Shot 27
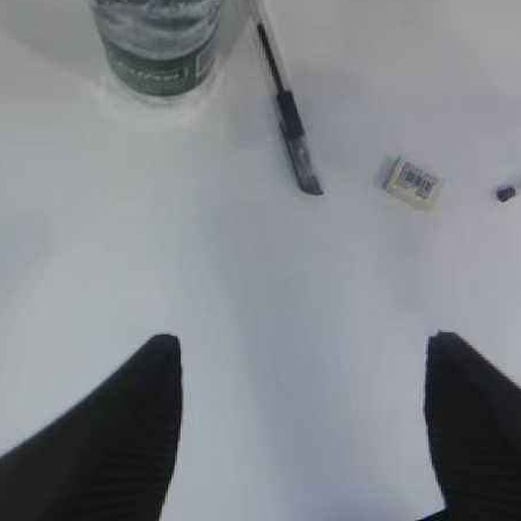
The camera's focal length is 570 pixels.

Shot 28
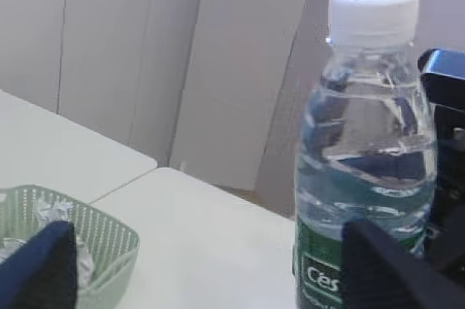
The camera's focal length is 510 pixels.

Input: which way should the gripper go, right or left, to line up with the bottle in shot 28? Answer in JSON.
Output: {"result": "right"}
